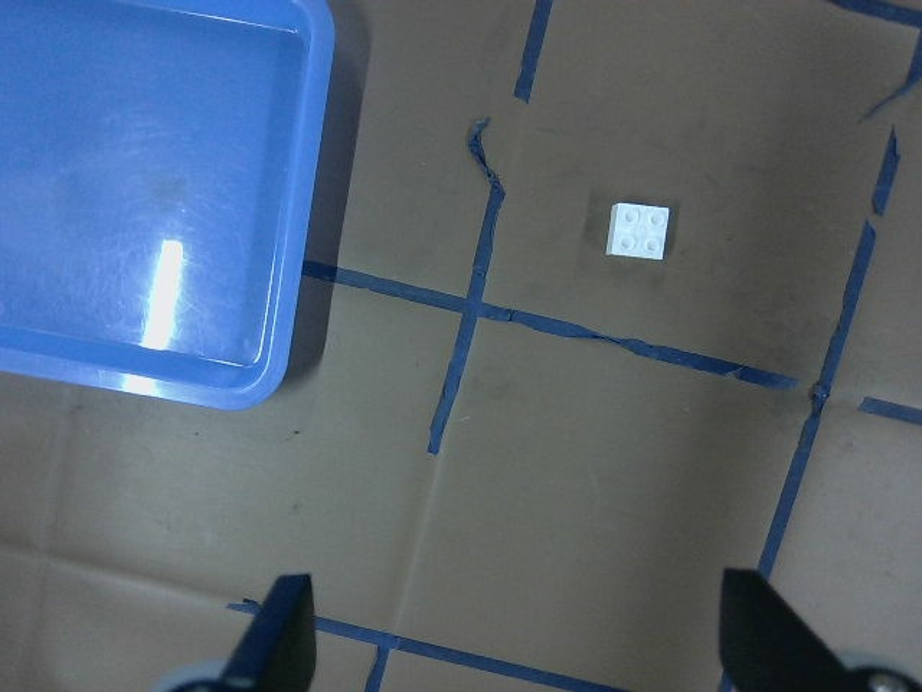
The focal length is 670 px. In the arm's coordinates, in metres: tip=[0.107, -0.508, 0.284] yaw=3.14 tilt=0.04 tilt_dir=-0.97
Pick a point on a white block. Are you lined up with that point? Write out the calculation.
White block: pixel (638, 227)
Going straight down, the gripper lands at: (492, 406)
Offset right in the image ~ 0.091 m
Offset up in the image ~ 0.113 m
Image right, in the arm's axes = (cos(yaw), sin(yaw)) = (cos(3.14), sin(3.14)) = (-1.000, 0.002)
Image up, in the arm's axes = (-sin(yaw), cos(yaw)) = (-0.002, -1.000)
Move = offset right * image right + offset up * image up = 0.091 * (-1.000, 0.002) + 0.113 * (-0.002, -1.000) = (-0.091, -0.113) m
Goal = tip + move = (0.107, -0.508) + (-0.091, -0.113) = (0.016, -0.621) m
Distance to move = sqrt((-0.091)**2 + (-0.113)**2) = 0.145 m
Lined up (within 0.02 m)? 0.145 >= 0.02, so no
